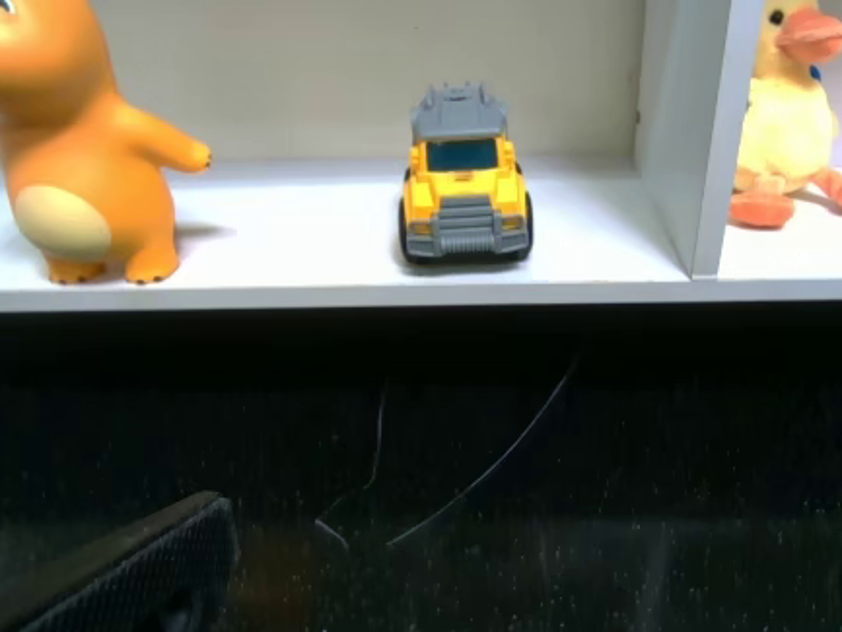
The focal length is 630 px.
### The distance from the gripper fingertips to the yellow truck is what?
A: 21cm
B: 10cm
A

### Determine the vertical component, in the gripper camera image, of the yellow plush duck's offset from the gripper's pointing line.
A: 7cm up
B: 7cm down
A

### How far is the yellow plush duck in front of your fingers, counting only the direction they point?
A: 56cm
B: 29cm
B

### Looking at the image, is the yellow plush duck situated on the gripper's left or right?
A: left
B: right
B

